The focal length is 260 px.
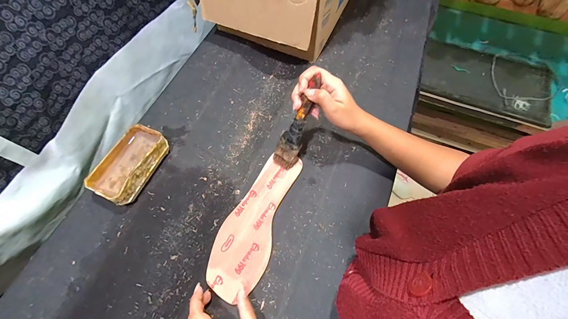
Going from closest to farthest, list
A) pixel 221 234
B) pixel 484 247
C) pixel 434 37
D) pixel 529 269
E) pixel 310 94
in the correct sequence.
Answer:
1. pixel 529 269
2. pixel 484 247
3. pixel 310 94
4. pixel 221 234
5. pixel 434 37

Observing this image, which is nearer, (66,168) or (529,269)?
(529,269)

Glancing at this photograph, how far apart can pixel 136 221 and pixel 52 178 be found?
0.31 meters

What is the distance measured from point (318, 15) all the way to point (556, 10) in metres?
0.63

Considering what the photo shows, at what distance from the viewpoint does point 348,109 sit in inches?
14.27

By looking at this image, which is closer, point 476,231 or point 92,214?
point 476,231

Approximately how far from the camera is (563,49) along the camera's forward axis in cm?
93.8

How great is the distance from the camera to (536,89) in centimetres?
83.8

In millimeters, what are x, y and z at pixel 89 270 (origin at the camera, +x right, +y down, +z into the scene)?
(-283, 161, 380)

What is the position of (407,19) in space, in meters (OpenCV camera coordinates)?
(0.287, -0.325, 0.605)

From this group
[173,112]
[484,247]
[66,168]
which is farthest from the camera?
[66,168]

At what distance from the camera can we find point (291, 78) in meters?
0.57

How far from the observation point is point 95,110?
618 mm

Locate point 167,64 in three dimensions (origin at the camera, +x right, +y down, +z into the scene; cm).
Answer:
(-34.6, -28.3, 77.4)

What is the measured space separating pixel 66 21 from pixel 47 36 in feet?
0.16

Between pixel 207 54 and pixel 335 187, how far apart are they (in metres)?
0.39

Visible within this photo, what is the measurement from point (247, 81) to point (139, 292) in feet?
1.40

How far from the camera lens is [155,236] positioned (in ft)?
1.39

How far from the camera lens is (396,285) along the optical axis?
0.758ft

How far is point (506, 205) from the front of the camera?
191mm

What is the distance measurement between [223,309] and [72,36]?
1.959 ft

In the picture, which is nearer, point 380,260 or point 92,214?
point 380,260

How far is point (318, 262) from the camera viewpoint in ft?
1.26
